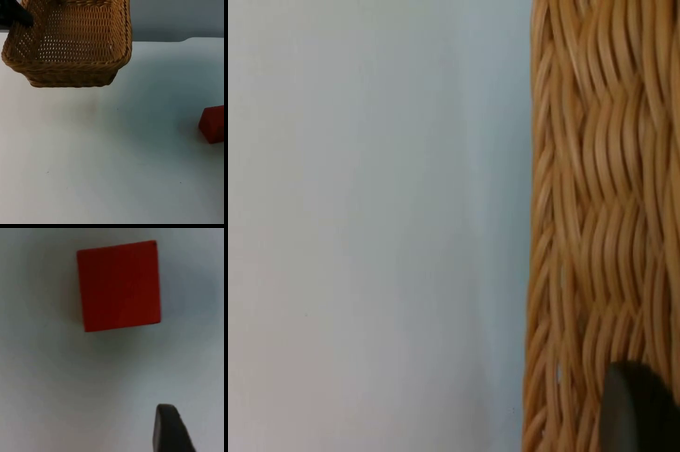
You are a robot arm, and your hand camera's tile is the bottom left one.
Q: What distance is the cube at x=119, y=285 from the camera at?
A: about 17.9 cm
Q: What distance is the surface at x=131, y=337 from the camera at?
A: about 23.4 cm
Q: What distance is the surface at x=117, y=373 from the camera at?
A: about 23.6 cm
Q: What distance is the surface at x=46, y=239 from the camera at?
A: about 22.4 cm
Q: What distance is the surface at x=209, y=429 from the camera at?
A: about 24.3 cm
